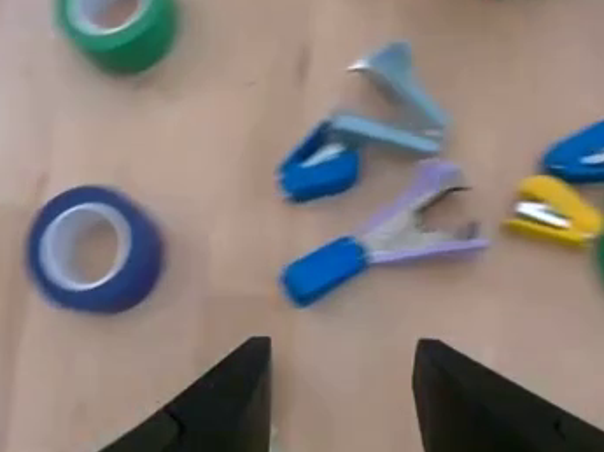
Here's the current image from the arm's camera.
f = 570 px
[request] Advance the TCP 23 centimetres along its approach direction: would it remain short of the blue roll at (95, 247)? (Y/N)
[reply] N.
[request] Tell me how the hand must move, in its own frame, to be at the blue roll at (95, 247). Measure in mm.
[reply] 115 millimetres to the left, then 37 millimetres down, then 183 millimetres forward.
